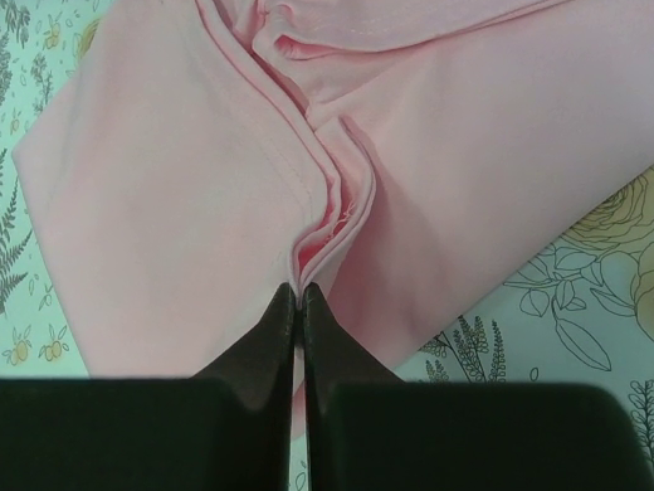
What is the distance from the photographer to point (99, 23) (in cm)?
29.8

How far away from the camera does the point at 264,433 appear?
4.8 cm

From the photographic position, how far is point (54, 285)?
275 millimetres

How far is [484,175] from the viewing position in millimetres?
177

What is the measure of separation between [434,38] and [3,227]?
1.019ft

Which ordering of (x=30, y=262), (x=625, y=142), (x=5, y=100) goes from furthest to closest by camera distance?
(x=5, y=100) > (x=30, y=262) > (x=625, y=142)

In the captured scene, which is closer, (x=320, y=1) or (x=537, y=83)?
(x=537, y=83)

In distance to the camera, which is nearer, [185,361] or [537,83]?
[537,83]

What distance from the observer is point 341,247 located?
186 millimetres

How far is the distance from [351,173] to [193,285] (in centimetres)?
9.3

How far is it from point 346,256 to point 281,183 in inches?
1.73

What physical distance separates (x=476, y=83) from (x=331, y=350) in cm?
12.7

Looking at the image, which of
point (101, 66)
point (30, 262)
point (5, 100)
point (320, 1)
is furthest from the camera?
point (5, 100)

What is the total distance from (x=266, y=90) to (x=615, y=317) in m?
0.157

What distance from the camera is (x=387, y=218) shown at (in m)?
0.189

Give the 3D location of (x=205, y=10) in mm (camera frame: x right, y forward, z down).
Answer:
(-58, 229, -112)

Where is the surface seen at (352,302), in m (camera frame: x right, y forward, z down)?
(0.010, 0.192, 0.022)

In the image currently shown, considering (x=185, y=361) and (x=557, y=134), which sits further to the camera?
(x=185, y=361)

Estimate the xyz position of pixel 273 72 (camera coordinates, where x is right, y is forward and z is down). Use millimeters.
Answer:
(-24, 216, -77)

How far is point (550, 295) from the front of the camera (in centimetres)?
16.9

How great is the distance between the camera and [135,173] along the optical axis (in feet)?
0.820

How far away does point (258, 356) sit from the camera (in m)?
0.089
